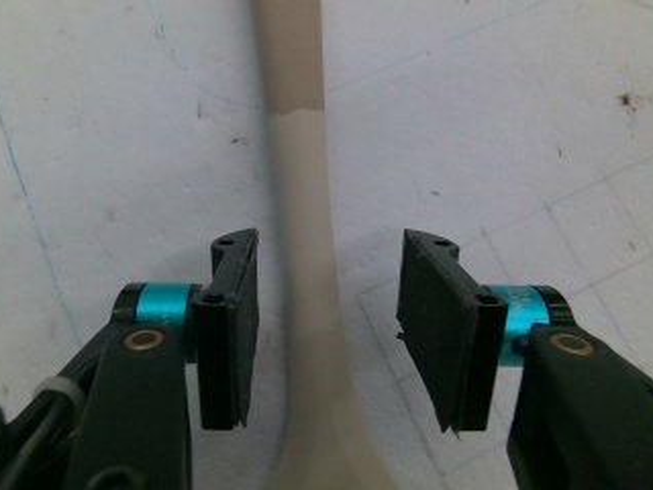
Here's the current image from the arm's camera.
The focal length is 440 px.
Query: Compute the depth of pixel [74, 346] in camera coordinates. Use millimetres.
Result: 112
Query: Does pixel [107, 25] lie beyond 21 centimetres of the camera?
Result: no
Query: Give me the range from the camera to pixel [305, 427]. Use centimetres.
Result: 11.3
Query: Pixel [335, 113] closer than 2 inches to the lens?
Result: no
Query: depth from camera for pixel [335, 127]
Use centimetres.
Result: 13.1
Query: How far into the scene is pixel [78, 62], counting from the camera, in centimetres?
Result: 12.9
